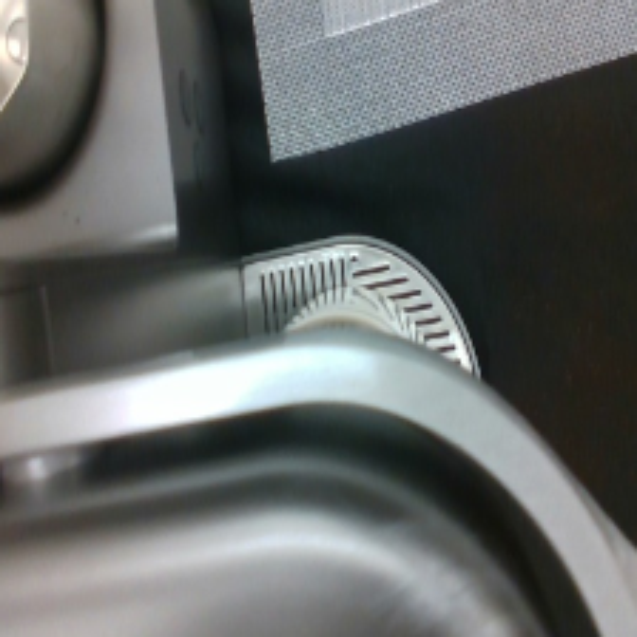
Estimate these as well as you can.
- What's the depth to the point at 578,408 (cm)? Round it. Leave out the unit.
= 40
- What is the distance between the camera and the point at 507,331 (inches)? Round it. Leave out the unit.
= 16
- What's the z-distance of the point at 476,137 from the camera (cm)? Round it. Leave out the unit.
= 40
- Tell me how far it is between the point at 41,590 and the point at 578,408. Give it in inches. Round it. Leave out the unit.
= 14
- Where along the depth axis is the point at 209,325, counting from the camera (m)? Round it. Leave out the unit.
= 0.32
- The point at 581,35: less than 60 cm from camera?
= yes
